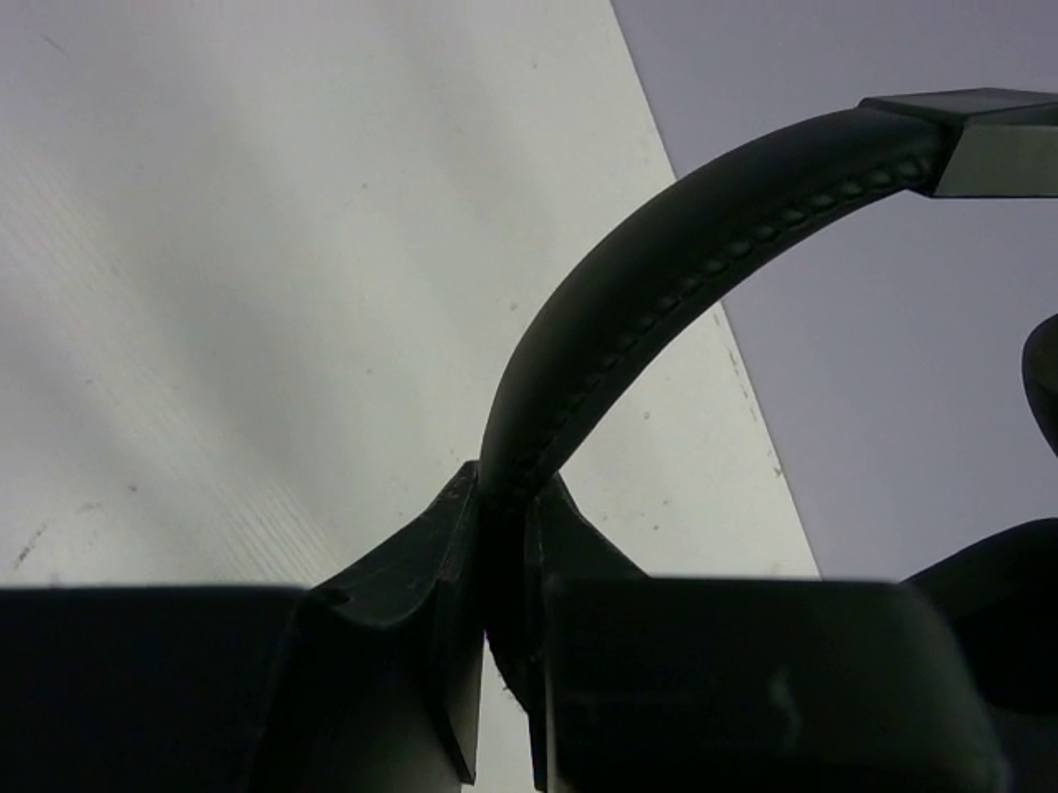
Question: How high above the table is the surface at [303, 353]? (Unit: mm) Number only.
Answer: 0

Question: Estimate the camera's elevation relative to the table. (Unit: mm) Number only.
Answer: 412

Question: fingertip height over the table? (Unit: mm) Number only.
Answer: 291

